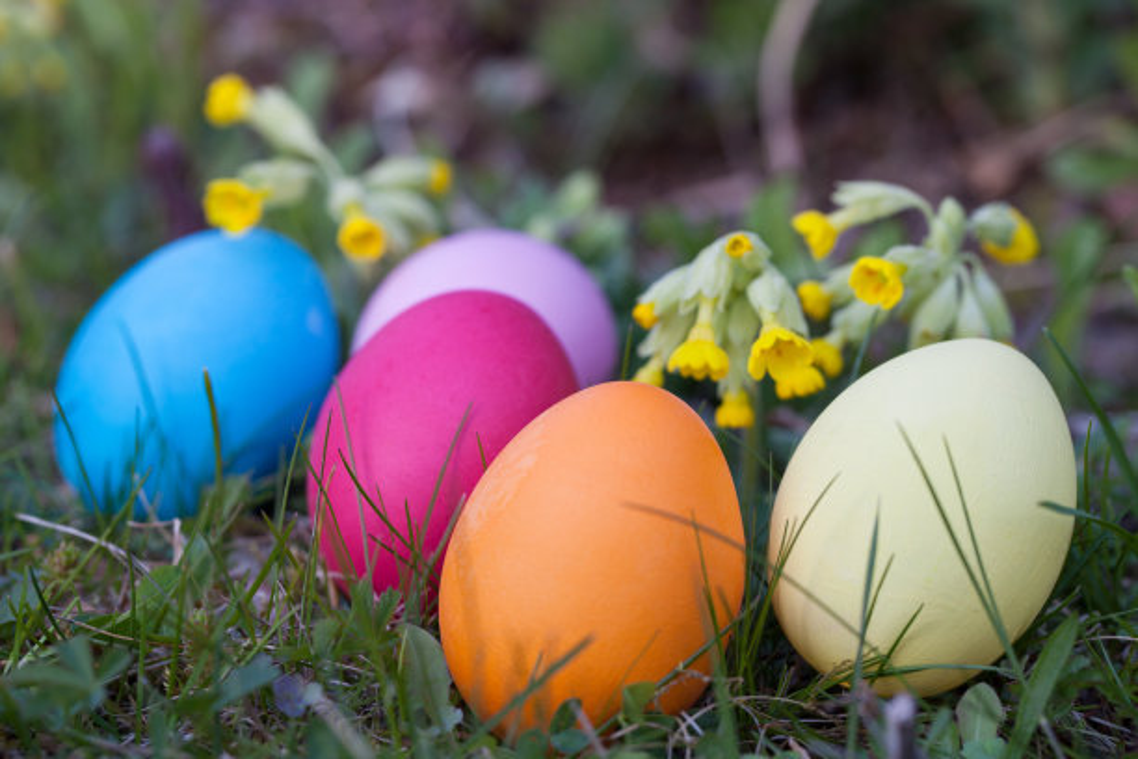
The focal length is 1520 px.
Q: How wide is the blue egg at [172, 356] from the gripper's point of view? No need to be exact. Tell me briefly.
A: Around 4 cm, I'd say.
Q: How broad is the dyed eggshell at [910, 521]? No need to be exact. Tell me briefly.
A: Around 4 cm across.
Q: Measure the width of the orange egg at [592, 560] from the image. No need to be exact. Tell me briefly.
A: 4 cm
